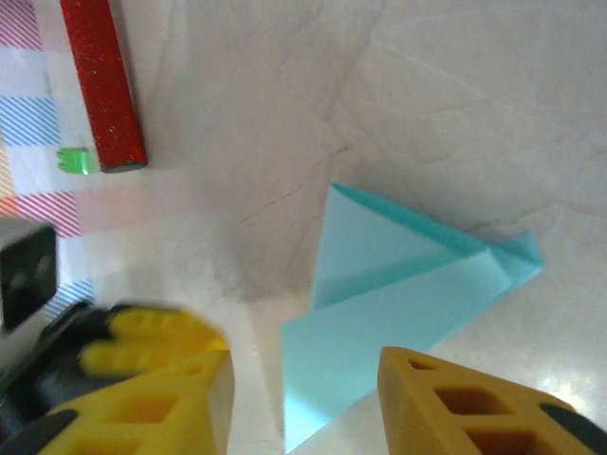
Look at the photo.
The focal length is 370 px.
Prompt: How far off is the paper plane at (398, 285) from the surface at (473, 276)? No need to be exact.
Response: 1 in

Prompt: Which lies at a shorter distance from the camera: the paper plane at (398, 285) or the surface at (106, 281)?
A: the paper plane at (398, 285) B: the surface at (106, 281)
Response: A: the paper plane at (398, 285)

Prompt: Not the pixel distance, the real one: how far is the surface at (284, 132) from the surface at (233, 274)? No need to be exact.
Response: 4 in

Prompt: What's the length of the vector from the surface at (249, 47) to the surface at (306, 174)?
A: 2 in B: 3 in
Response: B: 3 in

